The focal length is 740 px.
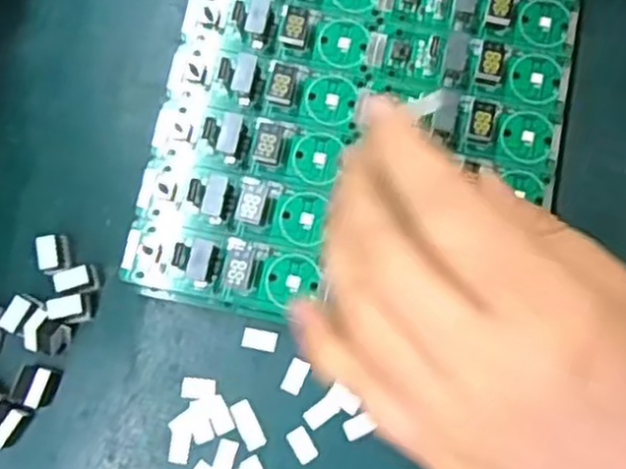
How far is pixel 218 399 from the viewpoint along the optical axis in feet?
0.851

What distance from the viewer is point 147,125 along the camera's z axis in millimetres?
279

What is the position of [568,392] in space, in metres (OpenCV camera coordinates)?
(0.057, 0.035, 0.166)

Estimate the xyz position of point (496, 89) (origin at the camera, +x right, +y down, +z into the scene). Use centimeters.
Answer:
(6.5, -5.1, 25.6)

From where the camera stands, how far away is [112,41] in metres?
0.283

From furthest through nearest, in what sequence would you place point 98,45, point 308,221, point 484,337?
point 98,45
point 308,221
point 484,337

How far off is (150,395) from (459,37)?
165 millimetres

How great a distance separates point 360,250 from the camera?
0.197 m

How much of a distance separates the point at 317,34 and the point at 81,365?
0.469 ft

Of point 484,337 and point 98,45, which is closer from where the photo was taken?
point 484,337

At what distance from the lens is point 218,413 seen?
10.17 inches

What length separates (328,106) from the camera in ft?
0.844

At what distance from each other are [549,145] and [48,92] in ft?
0.608

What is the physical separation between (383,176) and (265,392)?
10.4 centimetres

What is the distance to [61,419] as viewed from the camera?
0.854 ft

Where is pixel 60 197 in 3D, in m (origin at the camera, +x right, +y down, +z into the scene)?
(-0.092, -0.014, 0.274)

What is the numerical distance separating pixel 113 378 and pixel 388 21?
15.8 centimetres

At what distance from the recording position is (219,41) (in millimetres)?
262

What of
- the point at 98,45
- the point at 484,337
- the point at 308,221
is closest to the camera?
the point at 484,337

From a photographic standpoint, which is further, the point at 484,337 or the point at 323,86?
the point at 323,86

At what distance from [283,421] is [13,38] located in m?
0.175

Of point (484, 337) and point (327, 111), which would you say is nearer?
point (484, 337)

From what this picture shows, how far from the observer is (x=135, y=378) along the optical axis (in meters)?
0.262
